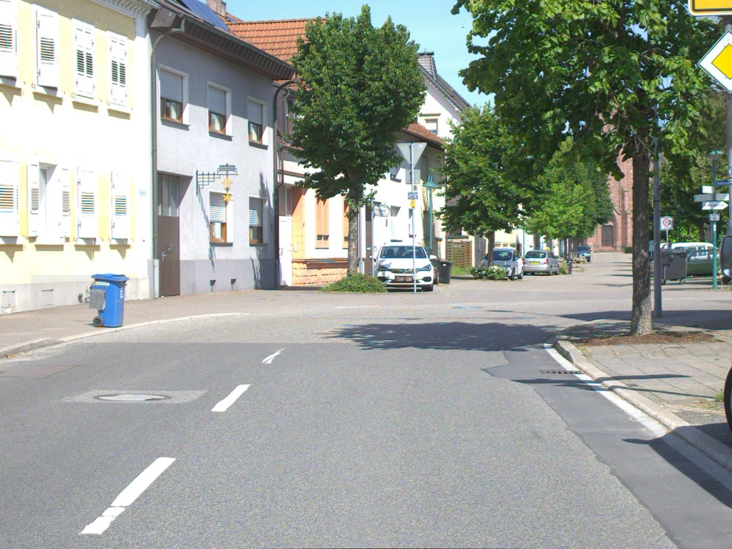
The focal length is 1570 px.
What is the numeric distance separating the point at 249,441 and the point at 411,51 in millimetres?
33060

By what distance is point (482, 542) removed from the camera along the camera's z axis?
8.11 meters

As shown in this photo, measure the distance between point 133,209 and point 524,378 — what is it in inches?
799

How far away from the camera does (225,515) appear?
8.86 meters

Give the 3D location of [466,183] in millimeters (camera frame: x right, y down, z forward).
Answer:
(4839, -4377, 75490)

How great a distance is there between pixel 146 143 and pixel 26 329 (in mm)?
11820

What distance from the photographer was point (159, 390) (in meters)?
16.7

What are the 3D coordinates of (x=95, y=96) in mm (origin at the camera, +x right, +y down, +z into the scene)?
(-5931, -3879, 34439)

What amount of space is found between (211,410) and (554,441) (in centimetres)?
368

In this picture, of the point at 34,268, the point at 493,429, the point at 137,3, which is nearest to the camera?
the point at 493,429

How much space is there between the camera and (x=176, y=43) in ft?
129

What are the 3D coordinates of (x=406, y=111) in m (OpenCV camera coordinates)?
(1.17, -4.63, 44.75)

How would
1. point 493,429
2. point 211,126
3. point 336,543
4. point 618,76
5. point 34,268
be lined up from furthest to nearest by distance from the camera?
point 211,126, point 34,268, point 618,76, point 493,429, point 336,543

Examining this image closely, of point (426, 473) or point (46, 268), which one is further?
point (46, 268)

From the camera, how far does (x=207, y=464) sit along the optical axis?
10.9m

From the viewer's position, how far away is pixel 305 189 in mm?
53999

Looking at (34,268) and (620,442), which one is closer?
(620,442)

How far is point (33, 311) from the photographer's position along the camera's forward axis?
31.2m

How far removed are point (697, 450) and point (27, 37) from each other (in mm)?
21913

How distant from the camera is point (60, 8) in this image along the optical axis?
32791 millimetres

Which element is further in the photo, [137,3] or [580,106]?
[137,3]

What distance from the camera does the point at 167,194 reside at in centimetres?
3861

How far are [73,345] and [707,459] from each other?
14242 mm
